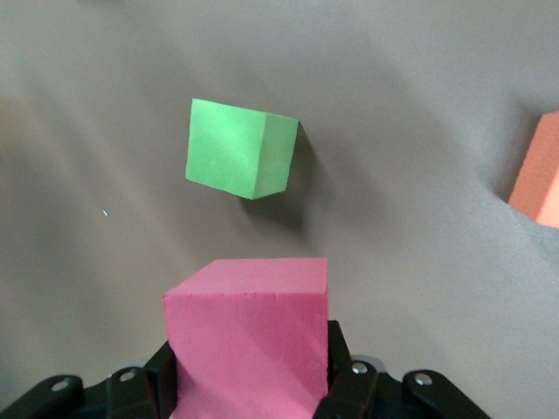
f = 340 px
Query: Vertically in the image, from the pink block at (247, 319) to the green block at (241, 147): up or down? Return JSON.
Result: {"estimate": "up"}
Query: Is the 60 millimetres opening of the gripper too small for the green block at (241, 147)? Return JSON.
Result: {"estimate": true}
Query: From the camera's point of view, does the pink block at (247, 319) need to move closer or farther to get to the green block at (241, 147)? Return JSON.
Result: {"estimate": "farther"}
